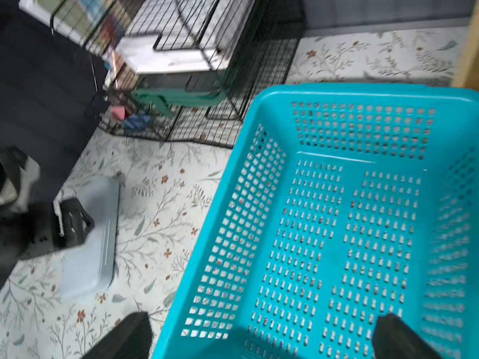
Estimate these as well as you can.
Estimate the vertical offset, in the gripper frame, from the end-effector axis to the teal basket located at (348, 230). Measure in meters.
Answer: 0.125m down
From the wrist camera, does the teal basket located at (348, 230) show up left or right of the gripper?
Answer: right
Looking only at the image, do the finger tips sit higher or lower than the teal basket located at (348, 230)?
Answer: lower
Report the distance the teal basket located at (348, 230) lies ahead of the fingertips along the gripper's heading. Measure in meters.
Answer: around 0.219m
